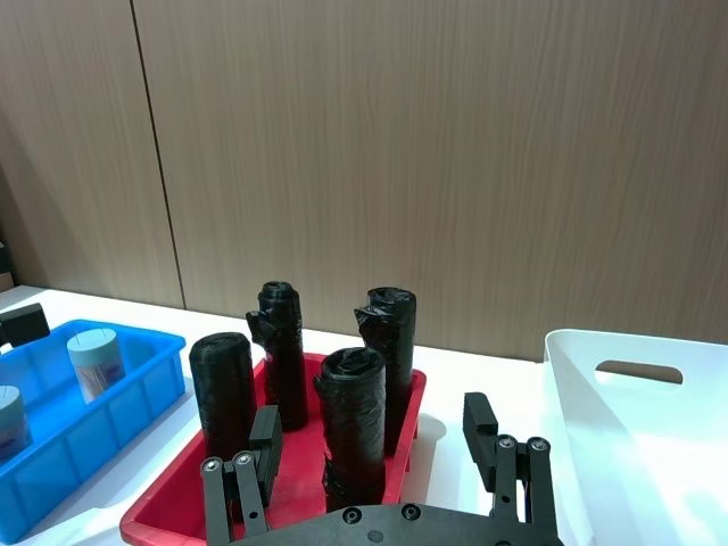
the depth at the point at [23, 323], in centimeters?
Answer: It's 23.1 centimeters away.
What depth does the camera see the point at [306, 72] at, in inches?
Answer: Approximately 22.2 inches.
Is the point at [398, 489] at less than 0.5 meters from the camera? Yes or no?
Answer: yes
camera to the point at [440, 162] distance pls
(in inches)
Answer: The point at [440, 162] sits about 21.8 inches away.
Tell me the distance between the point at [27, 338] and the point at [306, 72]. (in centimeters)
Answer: Straight line: 45.1 centimeters.
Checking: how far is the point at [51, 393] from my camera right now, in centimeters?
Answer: Maybe 53.8 centimeters.
